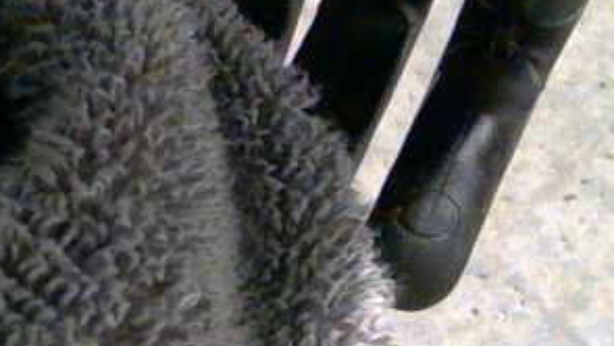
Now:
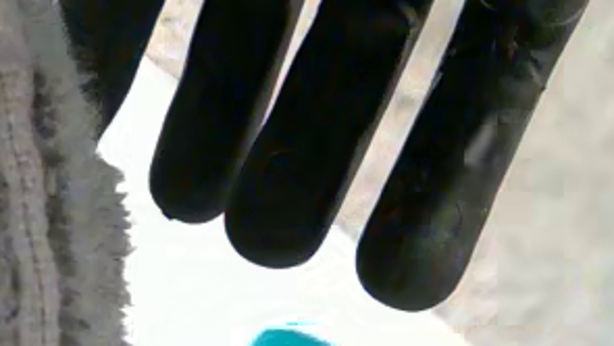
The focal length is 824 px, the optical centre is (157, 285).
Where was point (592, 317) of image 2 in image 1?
out of view
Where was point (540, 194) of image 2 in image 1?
out of view
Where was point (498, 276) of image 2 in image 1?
out of view
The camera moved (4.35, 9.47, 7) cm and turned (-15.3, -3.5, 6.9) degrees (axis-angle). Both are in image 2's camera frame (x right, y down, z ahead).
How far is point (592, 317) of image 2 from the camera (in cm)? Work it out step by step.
In image 1: out of view, so can't triangulate
Estimated depth: about 61.2 cm
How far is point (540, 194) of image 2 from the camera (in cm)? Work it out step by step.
In image 1: out of view, so can't triangulate
Estimated depth: about 59.4 cm
